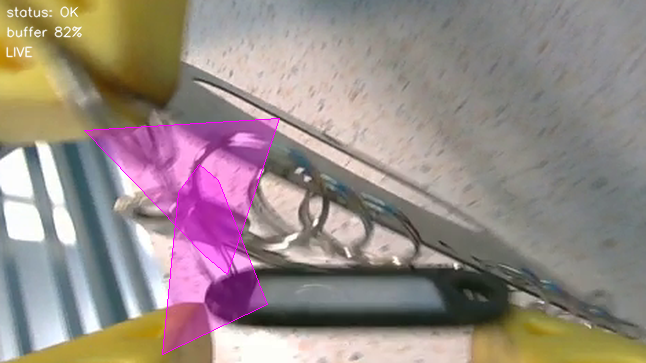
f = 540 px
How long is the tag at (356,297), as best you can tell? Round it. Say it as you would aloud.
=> Five centimetres.
